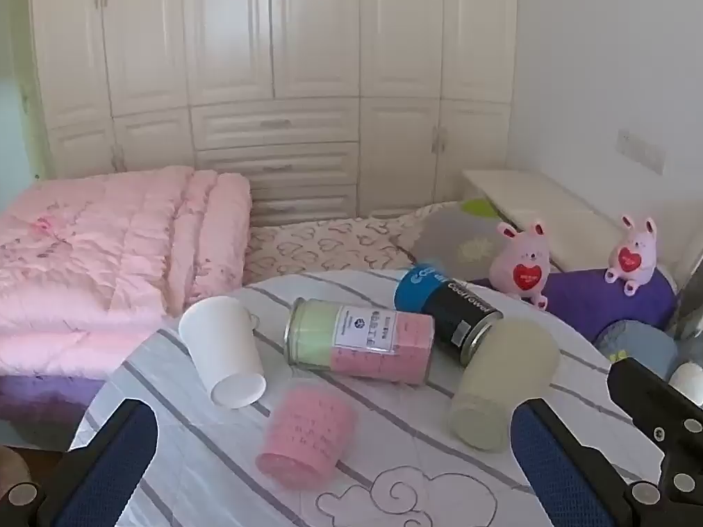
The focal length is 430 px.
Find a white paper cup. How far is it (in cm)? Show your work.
Location: (214, 328)
Opposite edges: (202, 301), (252, 403)
Span in the image = √((252 − 202)² + (403 − 301)²) = 114 px
Actual span ≈ 10.3 cm
Distance from the camera = focal length × actual span / span in the image = 430 × 10.3 / 114 = 38.9 cm
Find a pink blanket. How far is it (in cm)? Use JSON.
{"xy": [83, 269], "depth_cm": 88.3}
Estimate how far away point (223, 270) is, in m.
1.05
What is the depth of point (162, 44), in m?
1.60
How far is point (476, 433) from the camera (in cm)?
31.5
